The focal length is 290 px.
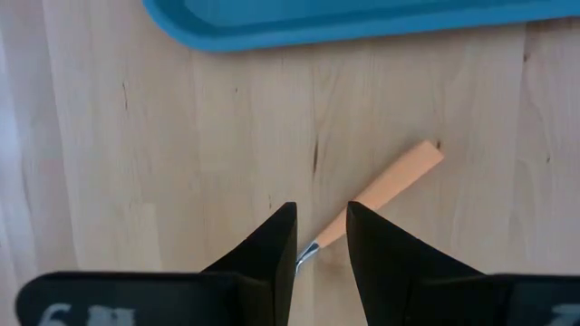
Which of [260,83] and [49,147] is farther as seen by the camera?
[49,147]

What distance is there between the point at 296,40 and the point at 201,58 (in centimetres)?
8.2

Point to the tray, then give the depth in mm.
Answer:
(363, 22), 187 mm

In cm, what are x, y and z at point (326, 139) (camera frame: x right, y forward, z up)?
(2.6, 22.2, 2.0)

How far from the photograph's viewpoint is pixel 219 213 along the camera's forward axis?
9.57 inches

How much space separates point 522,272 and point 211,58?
28.2cm

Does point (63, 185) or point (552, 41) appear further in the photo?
point (63, 185)

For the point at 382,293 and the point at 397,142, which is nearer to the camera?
the point at 382,293

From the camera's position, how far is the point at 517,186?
0.674 feet

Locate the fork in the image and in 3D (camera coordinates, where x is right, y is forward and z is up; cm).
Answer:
(381, 196), at (6.6, 21.9, -2.2)

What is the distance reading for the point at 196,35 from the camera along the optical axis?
207 mm

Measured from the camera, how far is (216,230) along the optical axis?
0.804 ft

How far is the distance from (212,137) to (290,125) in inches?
2.54

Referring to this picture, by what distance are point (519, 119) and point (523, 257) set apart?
10.0 cm

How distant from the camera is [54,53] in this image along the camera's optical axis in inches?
9.83

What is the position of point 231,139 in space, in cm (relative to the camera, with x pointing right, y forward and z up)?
(-4.9, 23.5, 2.2)

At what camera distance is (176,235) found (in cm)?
25.1

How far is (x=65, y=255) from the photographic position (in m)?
0.271

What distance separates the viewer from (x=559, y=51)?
7.52 inches
